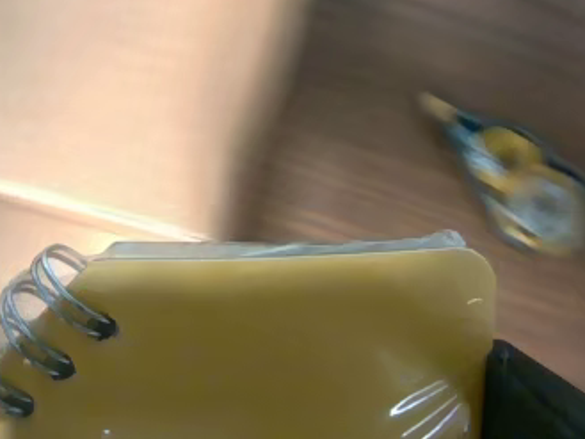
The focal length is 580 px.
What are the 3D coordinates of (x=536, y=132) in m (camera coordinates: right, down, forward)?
(0.120, -0.044, 0.300)

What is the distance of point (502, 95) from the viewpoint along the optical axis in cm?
30.1

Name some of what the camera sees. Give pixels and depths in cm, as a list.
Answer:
- yellow spiral notebook (248, 370): 8.1 cm
- lid (54, 23): 20.0 cm
- correction tape dispenser (520, 191): 28.4 cm

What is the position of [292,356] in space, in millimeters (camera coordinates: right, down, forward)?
(0, 19, 81)

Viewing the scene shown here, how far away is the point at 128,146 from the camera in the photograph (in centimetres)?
19.1

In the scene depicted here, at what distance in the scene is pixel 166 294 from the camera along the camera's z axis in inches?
3.09

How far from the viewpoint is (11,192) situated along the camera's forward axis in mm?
186

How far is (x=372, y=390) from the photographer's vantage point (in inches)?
3.28

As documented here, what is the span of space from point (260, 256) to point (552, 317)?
0.25m

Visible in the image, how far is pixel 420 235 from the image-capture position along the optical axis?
29.3cm

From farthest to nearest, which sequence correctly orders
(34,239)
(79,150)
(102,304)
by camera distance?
(34,239) → (79,150) → (102,304)

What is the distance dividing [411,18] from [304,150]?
3.51 inches

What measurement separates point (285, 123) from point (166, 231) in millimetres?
124

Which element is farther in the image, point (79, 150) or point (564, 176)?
point (564, 176)

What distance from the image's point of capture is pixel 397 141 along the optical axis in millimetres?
296

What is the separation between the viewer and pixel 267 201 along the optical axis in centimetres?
28.9

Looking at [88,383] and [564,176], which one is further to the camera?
[564,176]

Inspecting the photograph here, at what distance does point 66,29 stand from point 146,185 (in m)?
0.07
